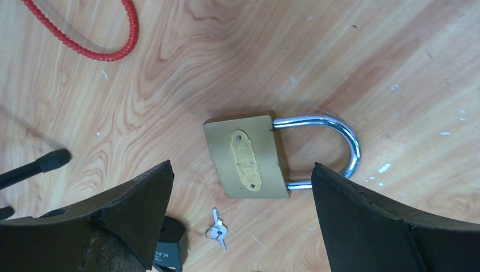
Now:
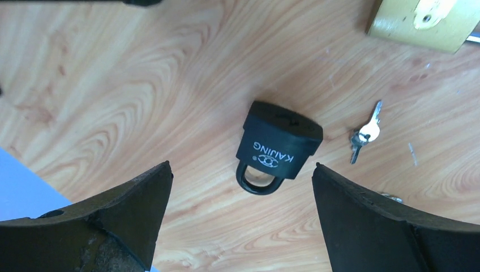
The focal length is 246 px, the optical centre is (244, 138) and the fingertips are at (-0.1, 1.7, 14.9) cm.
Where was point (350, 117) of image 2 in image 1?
[203, 219]
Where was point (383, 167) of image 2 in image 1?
[247, 253]
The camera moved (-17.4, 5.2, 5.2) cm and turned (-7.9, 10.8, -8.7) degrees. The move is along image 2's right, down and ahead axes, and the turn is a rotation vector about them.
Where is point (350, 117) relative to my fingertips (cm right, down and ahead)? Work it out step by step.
In image 1: (203, 219)
Lens distortion: small
Corrected for the turn = (203, 219) rotated by (7.9, -10.8, 8.7) degrees = (146, 175)
Disparity in x = 146 - 350 = -204 px
Pixels from centre = 146 - 244 = -98 px
Depth = (focal length × move right - pixels from centre × move ahead) / disparity = (246 × (-17.4) - (-98) × 5.2) / (-204) = (-4280.4 - (-509.6)) / (-204) = -3770.8 / (-204) = 18.5 cm
Right of the camera = (x - centre x) × depth / focal length = (350 - 244) × 18.5 / 246 = 8.0 cm
Down from the camera = (y - centre y) × depth / focal length = (117 - 138) × 18.5 / 246 = -1.6 cm
From the fingertips = (right, down, depth) - fingertips = (8.0, -1.6, 18.5) - (-0.1, 1.7, 14.9) = (8.1, -3.3, 3.6) cm
If I closed now, would that point be between the fingertips? no
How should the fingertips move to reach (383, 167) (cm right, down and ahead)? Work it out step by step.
In image 1: (247, 253)
Lens distortion: small
Corrected for the turn = (247, 253) rotated by (7.9, -10.8, 8.7) degrees = (187, 212)
Disparity in x = 187 - 383 = -196 px
Pixels from centre = 187 - 244 = -57 px
Depth = (focal length × move right - pixels from centre × move ahead) / disparity = (246 × (-17.4) - (-57) × 5.2) / (-196) = (-4280.4 - (-296.4)) / (-196) = -3984 / (-196) = 20.3 cm
Right of the camera = (x - centre x) × depth / focal length = (383 - 244) × 20.3 / 246 = 11.5 cm
Down from the camera = (y - centre y) × depth / focal length = (167 - 138) × 20.3 / 246 = 2.4 cm
From the fingertips = (right, down, depth) - fingertips = (11.5, 2.4, 20.3) - (-0.1, 1.7, 14.9) = (11.6, 0.7, 5.4) cm
If I closed now, would that point be between the fingertips? no
